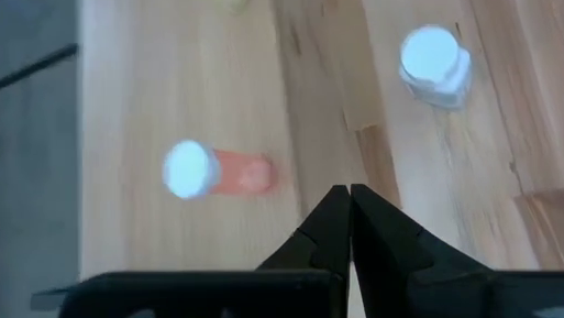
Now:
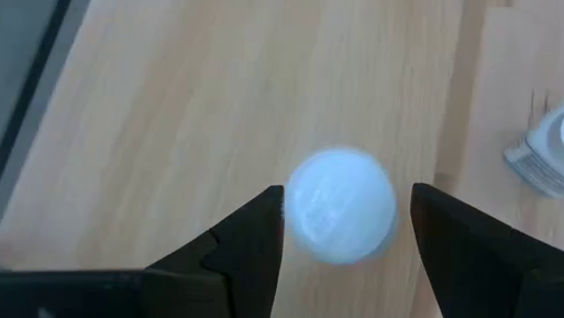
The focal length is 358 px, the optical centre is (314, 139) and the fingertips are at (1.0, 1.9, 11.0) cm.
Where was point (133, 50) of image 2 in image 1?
[112, 140]
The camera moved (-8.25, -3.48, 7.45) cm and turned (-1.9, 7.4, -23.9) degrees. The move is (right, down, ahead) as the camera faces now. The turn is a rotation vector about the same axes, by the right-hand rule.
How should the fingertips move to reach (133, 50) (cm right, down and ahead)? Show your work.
In image 1: (112, 140)
Lens distortion: small
Without the rotation = (112, 140) rotated by (1.9, -7.4, 23.9) degrees = (68, 29)
Parallax in x = 68 − 133 = -65 px
Pixels from centre = 68 − 314 = -246 px
Depth = (focal length × move right − pixels from centre × move ahead) ÷ parallax = (358 × (-8.25) − (-246) × 7.45) ÷ (-65) = (-2953.5 − (-1832.7)) ÷ (-65) = -1120.8 ÷ (-65) = 17.2 cm
Right of the camera = (x − centre x) × depth ÷ focal length = (133 − 314) × 17.2 ÷ 358 = -8.7 cm
Down from the camera = (y − centre y) × depth ÷ focal length = (50 − 139) × 17.2 ÷ 358 = -4.3 cm
Offset = (right, down, depth) − fingertips = (-8.7, -4.3, 17.2) − (1.0, 1.9, 11.0) = (-9.7, -6.2, 6.2) cm
Would the fingertips close on that exact spot? no
